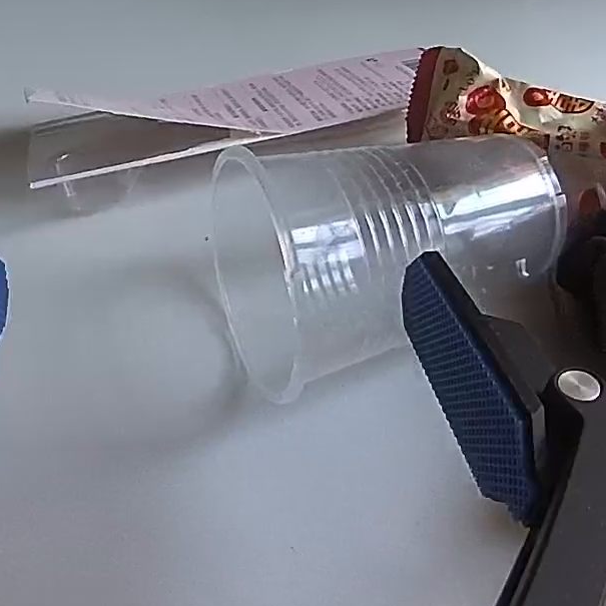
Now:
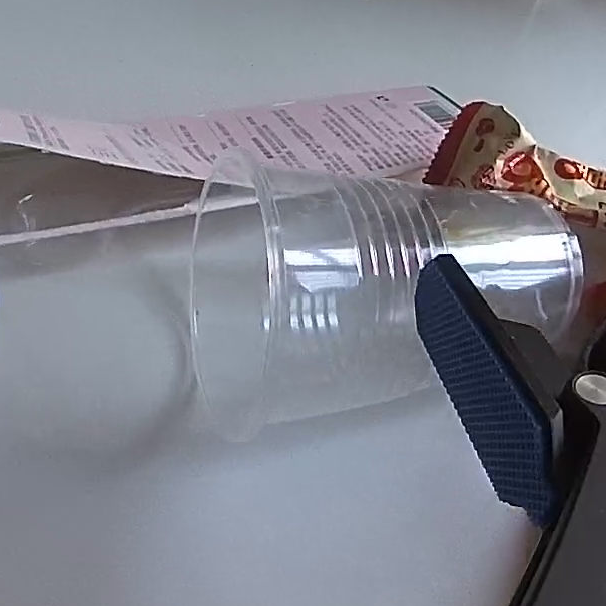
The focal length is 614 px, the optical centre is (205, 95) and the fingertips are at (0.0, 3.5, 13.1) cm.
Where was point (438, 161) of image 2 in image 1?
[414, 103]
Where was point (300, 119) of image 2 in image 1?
[295, 81]
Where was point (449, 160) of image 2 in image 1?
[424, 103]
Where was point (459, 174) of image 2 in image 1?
[432, 114]
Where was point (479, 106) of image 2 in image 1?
[440, 49]
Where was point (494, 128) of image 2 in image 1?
[458, 68]
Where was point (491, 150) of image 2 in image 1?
[455, 88]
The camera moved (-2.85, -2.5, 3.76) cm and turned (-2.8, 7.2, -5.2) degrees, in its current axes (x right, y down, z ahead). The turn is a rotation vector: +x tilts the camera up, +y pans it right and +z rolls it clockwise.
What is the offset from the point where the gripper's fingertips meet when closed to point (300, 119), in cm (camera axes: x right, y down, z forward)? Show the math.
Same point in image 1: (295, 81)
Lens distortion: small
Corrected for the turn = (295, 81) rotated by (2.8, -7.2, 5.2) degrees = (220, 56)
Parallax in x = 220 - 300 = -80 px
Pixels from centre = 220 - 205 = 15 px
Depth = (focal length × move right - pixels from centre × move ahead) / parallax = (614 × (-2.85) - 15 × 3.76) / (-80) = (-1749.9 - 56.4) / (-80) = -1806.3 / (-80) = 22.6 cm
Right of the camera = (x - centre x) × depth / focal length = (300 - 205) × 22.6 / 614 = 3.5 cm
Down from the camera = (y - centre y) × depth / focal length = (119 - 95) × 22.6 / 614 = 0.9 cm
From the fingertips = (right, down, depth) - fingertips = (3.5, 0.9, 22.6) - (0.0, 3.5, 13.1) = (3.5, -2.6, 9.5) cm
Between the fingers? no
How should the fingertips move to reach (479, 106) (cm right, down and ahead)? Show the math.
Same point in image 1: (440, 49)
Lens distortion: noticeable, but triangulation still works here
Corrected for the turn = (440, 49) rotated by (2.8, -7.2, 5.2) degrees = (360, 38)
Parallax in x = 360 - 479 = -119 px
Pixels from centre = 360 - 205 = 155 px
Depth = (focal length × move right - pixels from centre × move ahead) / parallax = (614 × (-2.85) - 155 × 3.76) / (-119) = (-1749.9 - 582.8) / (-119) = -2332.7 / (-119) = 19.6 cm
Right of the camera ≈ 9.4 cm
Down from the camera ≈ 0.4 cm
From the fingertips = (right, down, depth) - fingertips = (9.4, 0.4, 19.6) - (0.0, 3.5, 13.1) = (9.4, -3.1, 6.5) cm
Between the fingers? no
